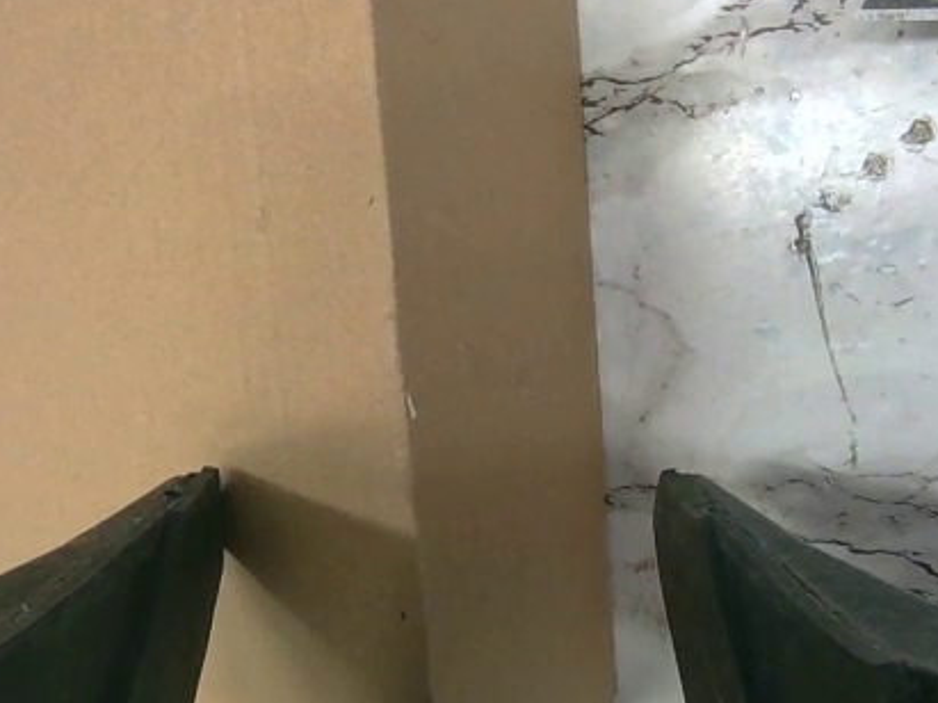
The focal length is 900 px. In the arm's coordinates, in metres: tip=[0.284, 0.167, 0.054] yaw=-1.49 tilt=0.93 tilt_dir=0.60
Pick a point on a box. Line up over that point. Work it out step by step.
Box: pixel (192, 122)
Going straight down, the gripper lands at: (446, 498)
Error right in the picture ≈ -0.030 m
Error up in the picture ≈ 0.062 m
Picture right, in the arm's axes = (cos(yaw), sin(yaw)) = (cos(-1.49), sin(-1.49)) = (0.081, -0.997)
Picture up, in the arm's axes = (-sin(yaw), cos(yaw)) = (0.997, 0.081)
Move = error right × picture right + error up × picture up = -0.030 × (0.081, -0.997) + 0.062 × (0.997, 0.081) = (0.059, 0.035) m
Target = tip + move = (0.284, 0.167) + (0.059, 0.035) = (0.343, 0.202) m
Distance to move = √(0.059² + 0.035²) = 0.069 m
Already lined up (within 0.02 m)? 0.069 ≥ 0.02, so no
